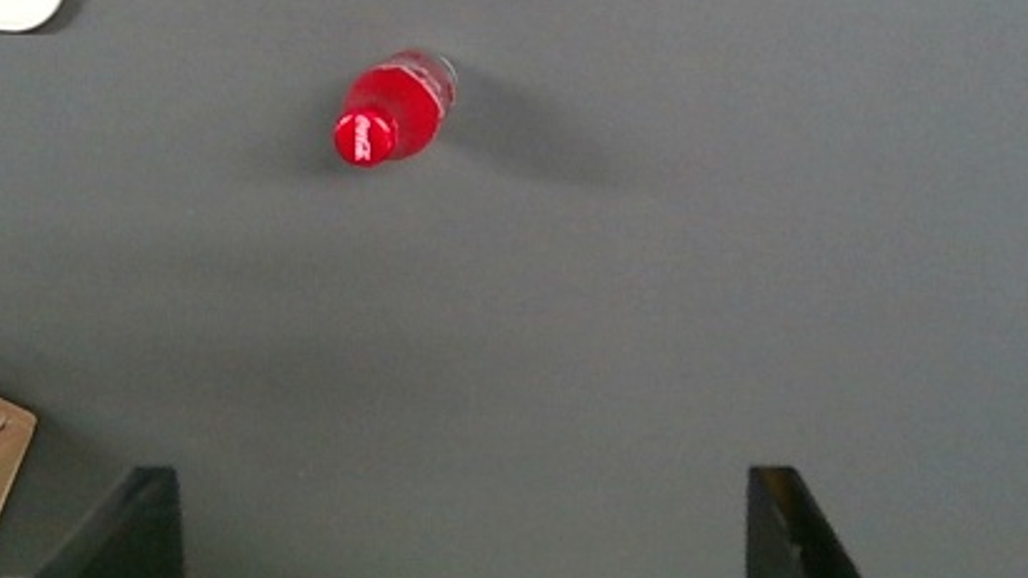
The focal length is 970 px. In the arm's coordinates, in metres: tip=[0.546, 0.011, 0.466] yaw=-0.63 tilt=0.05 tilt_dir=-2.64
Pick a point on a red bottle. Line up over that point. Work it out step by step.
Red bottle: at (398, 101)
Going straight down, the gripper lands at: (518, 108)
Error right in the image ≈ -0.055 m
Error up in the image ≈ 0.024 m
Image right, in the arm's axes = (cos(yaw), sin(yaw)) = (cos(-0.63), sin(-0.63)) = (0.808, -0.589)
Image up, in the arm's axes = (-sin(yaw), cos(yaw)) = (0.589, 0.808)
Move = error right * image right + error up * image up = -0.055 * (0.808, -0.589) + 0.024 * (0.589, 0.808) = (-0.030, 0.052) m
Target = tip + move = (0.546, 0.011) + (-0.030, 0.052) = (0.516, 0.063) m
Distance to move = sqrt((-0.030)^2 + 0.052^2) = 0.060 m
Lined up before the move (within 0.02 m)? 0.060 >= 0.02, so no
